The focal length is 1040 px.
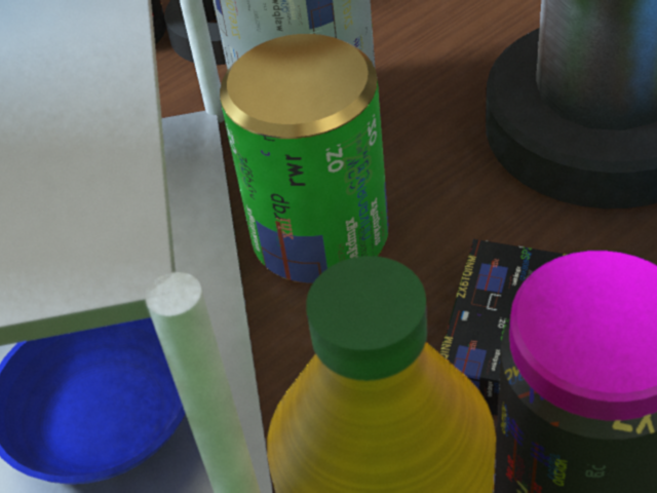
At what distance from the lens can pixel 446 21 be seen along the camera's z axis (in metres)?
0.684

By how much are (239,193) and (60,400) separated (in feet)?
0.528

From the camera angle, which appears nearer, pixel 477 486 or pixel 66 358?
pixel 477 486

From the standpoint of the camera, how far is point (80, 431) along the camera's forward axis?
1.585 ft

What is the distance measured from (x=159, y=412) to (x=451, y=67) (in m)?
0.296

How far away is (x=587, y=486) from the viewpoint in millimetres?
362

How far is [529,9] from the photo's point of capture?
2.243ft

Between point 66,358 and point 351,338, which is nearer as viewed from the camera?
point 351,338

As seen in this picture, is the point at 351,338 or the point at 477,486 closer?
the point at 351,338

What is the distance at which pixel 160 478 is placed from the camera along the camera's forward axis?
0.467 m

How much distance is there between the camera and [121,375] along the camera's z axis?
0.503 metres

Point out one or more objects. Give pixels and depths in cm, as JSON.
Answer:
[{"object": "can", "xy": [307, 152], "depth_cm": 46.9}, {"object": "bowl", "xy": [83, 404], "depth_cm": 49.3}, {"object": "jar", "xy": [596, 377], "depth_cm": 33.0}]

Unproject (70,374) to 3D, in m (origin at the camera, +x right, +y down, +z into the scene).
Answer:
(-0.124, 0.061, 0.503)

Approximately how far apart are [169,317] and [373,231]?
0.316 m

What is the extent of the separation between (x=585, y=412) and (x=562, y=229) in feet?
0.756

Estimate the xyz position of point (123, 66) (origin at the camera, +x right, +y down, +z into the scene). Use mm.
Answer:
(-54, -48, 277)

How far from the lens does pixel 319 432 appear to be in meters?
0.279

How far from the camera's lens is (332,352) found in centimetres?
25.5
